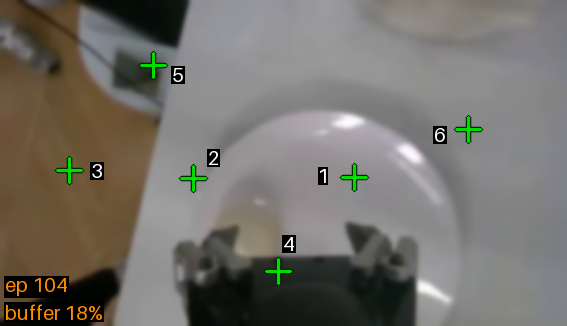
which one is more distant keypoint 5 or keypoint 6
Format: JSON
{"estimate": "keypoint 5"}
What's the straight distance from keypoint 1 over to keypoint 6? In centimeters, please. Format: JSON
{"estimate_cm": 15.0}
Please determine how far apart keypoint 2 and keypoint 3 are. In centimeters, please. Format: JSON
{"estimate_cm": 118.7}
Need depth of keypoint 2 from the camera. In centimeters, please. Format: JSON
{"estimate_cm": 38.7}
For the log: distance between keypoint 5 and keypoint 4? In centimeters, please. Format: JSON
{"estimate_cm": 101.6}
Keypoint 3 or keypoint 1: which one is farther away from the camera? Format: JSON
{"estimate": "keypoint 3"}
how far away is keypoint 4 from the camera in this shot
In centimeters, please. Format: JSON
{"estimate_cm": 15.2}
